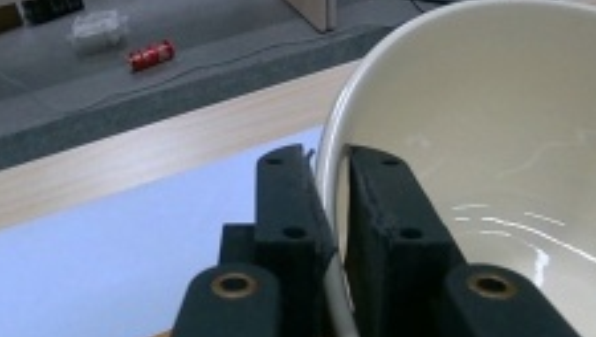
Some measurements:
What distance is the surface at (11, 22) from the camera at? Tell me briefly.
About 2.06m.
What's the range from the camera to the surface at (181, 78)? Answer in a sentence.
I'd say 1.72m.
Tell me how far it is between the surface at (329, 6) and the surface at (173, 33). Tell me briefly.
Around 0.54m, point to point.
How much distance lies between the surface at (11, 22) and the surface at (43, 72), point to point? Tell me briefly.
roughly 0.43m
From where this photo was taken, how far away is the surface at (99, 168)? Tell me briefly.
About 0.41m.
How much is the distance from the surface at (99, 168) to the surface at (117, 17)? Tell me briefly.
Around 1.69m, point to point.
Range to the surface at (117, 17)? Tell me briefly.
1.95m, roughly.
depth of the surface at (43, 72)
Answer in a sentence.
I'd estimate 1.79m.
